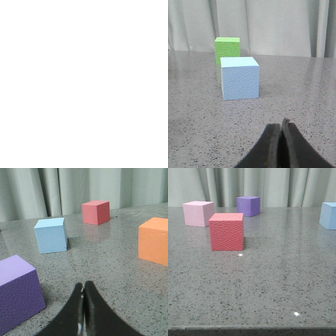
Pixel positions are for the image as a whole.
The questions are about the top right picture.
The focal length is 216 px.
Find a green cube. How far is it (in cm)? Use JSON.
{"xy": [227, 50], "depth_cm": 54.6}
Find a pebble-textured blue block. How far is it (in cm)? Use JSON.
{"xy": [240, 78], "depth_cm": 35.9}
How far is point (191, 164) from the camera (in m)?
0.225
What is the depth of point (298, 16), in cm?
64.7
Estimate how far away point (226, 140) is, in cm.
26.4
